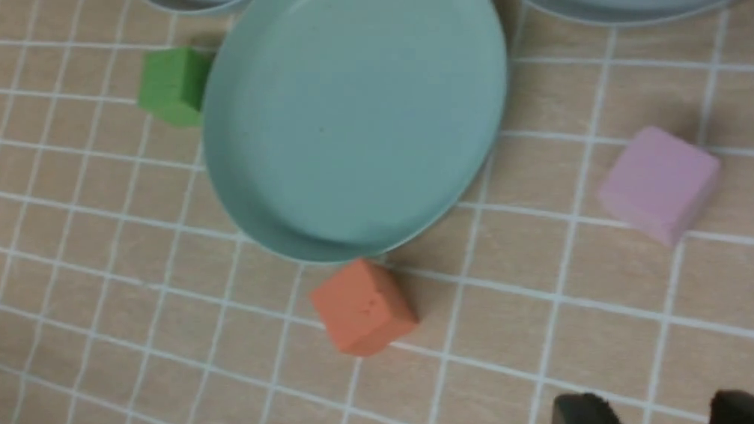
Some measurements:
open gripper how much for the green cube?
41 mm
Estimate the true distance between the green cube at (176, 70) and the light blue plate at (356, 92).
115 mm
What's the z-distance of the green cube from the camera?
419 mm
